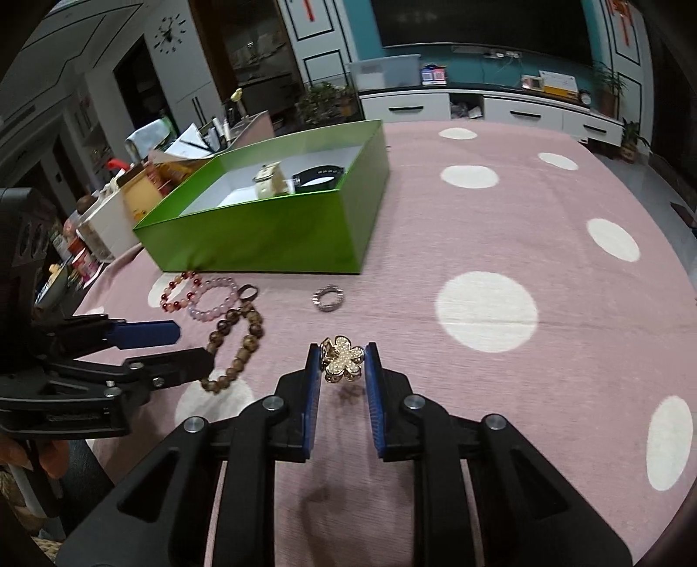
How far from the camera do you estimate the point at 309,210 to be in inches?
6.99

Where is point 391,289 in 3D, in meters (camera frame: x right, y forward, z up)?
(0.034, 0.196, -0.004)

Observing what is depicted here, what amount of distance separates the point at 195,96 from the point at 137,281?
2895 millimetres

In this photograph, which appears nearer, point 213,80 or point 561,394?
point 561,394

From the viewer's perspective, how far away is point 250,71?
291.8 cm

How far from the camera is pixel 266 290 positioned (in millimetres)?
227

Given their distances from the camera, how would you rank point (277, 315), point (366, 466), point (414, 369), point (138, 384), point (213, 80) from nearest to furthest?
point (138, 384) < point (366, 466) < point (414, 369) < point (277, 315) < point (213, 80)

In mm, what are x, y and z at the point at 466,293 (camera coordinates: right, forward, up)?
(86, 176, -7)

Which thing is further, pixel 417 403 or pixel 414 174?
pixel 414 174

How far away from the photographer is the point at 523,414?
0.109 m

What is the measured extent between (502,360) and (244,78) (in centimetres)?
435.0

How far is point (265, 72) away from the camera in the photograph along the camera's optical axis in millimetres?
3059

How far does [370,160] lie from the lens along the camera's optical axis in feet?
0.763

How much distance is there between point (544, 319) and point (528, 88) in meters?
2.116

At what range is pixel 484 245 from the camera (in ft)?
0.671

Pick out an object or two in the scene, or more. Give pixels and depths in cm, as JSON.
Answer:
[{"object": "gold flower clip", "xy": [343, 360], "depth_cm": 12.4}, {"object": "pink cloth", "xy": [501, 244], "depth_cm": 20.0}]

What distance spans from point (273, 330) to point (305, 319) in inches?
1.03

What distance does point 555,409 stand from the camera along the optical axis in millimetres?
103
